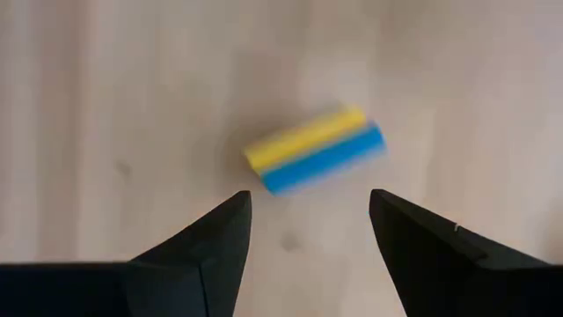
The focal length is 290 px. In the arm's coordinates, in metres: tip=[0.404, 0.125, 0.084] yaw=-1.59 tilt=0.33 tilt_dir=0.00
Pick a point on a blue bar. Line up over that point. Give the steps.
Blue bar: pixel (315, 164)
Going straight down, the gripper lands at: (297, 187)
Offset right in the image ~ 0.010 m
Offset up in the image ~ 0.014 m
Image right, in the arm's axes = (cos(yaw), sin(yaw)) = (cos(-1.59), sin(-1.59)) = (-0.019, -1.000)
Image up, in the arm's axes = (-sin(yaw), cos(yaw)) = (1.000, -0.019)
Move = offset right * image right + offset up * image up = 0.010 * (-0.019, -1.000) + 0.014 * (1.000, -0.019) = (0.014, -0.010) m
New position = tip + move = (0.404, 0.125) + (0.014, -0.010) = (0.418, 0.115) m
Length of the move = sqrt(0.014**2 + (-0.010)**2) = 0.017 m
Already lined up (within 0.02 m)? 0.017 < 0.02, so yes
